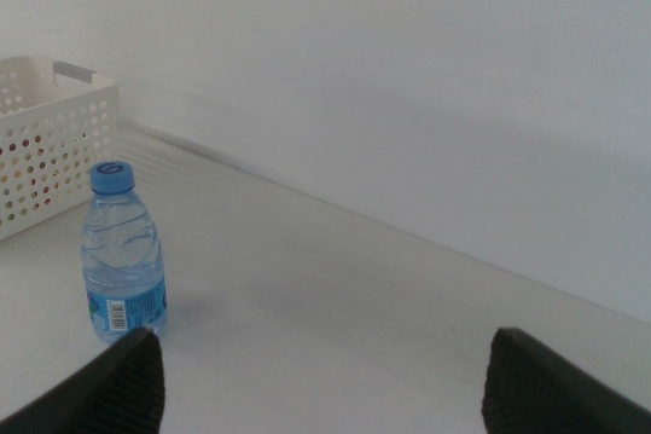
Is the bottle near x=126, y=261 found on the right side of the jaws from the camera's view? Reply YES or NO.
NO

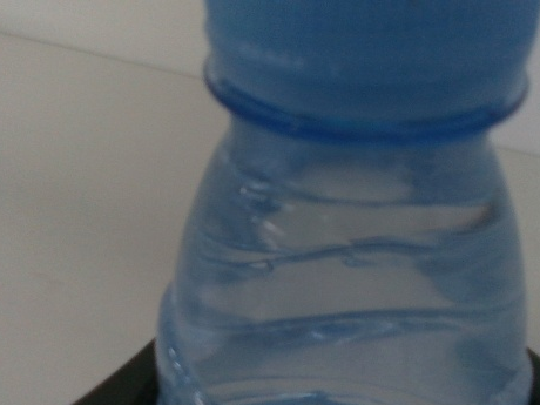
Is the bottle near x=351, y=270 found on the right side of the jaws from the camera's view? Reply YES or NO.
YES

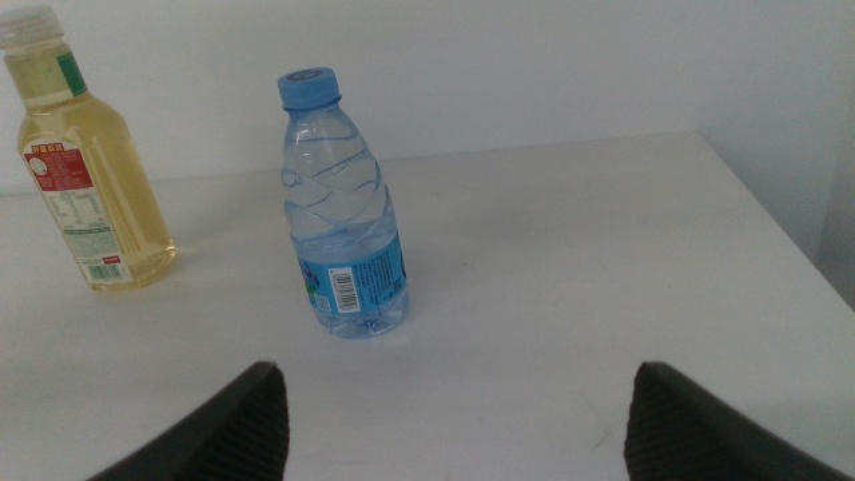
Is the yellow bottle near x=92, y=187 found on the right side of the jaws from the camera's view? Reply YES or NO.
NO

